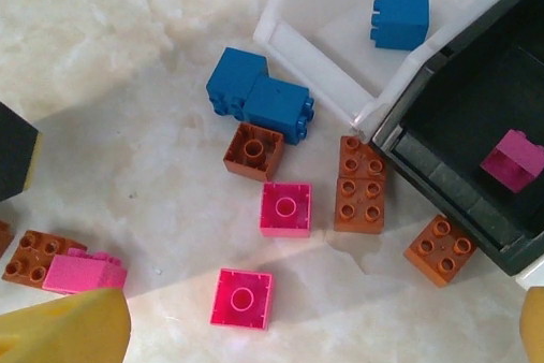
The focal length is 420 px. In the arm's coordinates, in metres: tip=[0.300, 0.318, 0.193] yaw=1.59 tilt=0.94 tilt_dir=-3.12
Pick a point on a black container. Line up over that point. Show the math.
Black container: pixel (442, 171)
Where the gripper would land: (325, 351)
Offset right in the image ≈ 0.072 m
Offset up in the image ≈ 0.098 m
Image right, in the arm's axes = (cos(yaw), sin(yaw)) = (cos(1.59), sin(1.59)) = (-0.019, 1.000)
Image up, in the arm's axes = (-sin(yaw), cos(yaw)) = (-1.000, -0.019)
Move = offset right × image right + offset up × image up = 0.072 × (-0.019, 1.000) + 0.098 × (-1.000, -0.019) = (-0.099, 0.070) m
Target = tip + move = (0.300, 0.318) + (-0.099, 0.070) = (0.201, 0.388) m
Length of the move = √((-0.099)² + 0.070²) = 0.121 m
Lined up to begin with (within 0.02 m)? 0.121 ≥ 0.02, so no
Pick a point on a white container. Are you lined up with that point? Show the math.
White container: pixel (304, 0)
Where the gripper would land: (325, 351)
Offset right in the image ≈ -0.016 m
Offset up in the image ≈ 0.236 m
Image right, in the arm's axes = (cos(yaw), sin(yaw)) = (cos(1.59), sin(1.59)) = (-0.019, 1.000)
Image up, in the arm's axes = (-sin(yaw), cos(yaw)) = (-1.000, -0.019)
Move = offset right × image right + offset up × image up = -0.016 × (-0.019, 1.000) + 0.236 × (-1.000, -0.019) = (-0.236, -0.020) m
Target = tip + move = (0.300, 0.318) + (-0.236, -0.020) = (0.064, 0.298) m
Length of the move = √((-0.236)² + (-0.020)²) = 0.237 m
Lined up (within 0.02 m)? 0.237 ≥ 0.02, so no
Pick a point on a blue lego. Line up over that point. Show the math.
Blue lego: pixel (399, 18)
Where the gripper would land: (325, 351)
Offset right in the image ≈ 0.057 m
Offset up in the image ≈ 0.228 m
Image right, in the arm's axes = (cos(yaw), sin(yaw)) = (cos(1.59), sin(1.59)) = (-0.019, 1.000)
Image up, in the arm's axes = (-sin(yaw), cos(yaw)) = (-1.000, -0.019)
Move = offset right × image right + offset up × image up = 0.057 × (-0.019, 1.000) + 0.228 × (-1.000, -0.019) = (-0.229, 0.053) m
Target = tip + move = (0.300, 0.318) + (-0.229, 0.053) = (0.071, 0.371) m
Length of the move = √((-0.229)² + 0.053²) = 0.235 m
Lined up to begin with (within 0.02 m)? 0.235 ≥ 0.02, so no
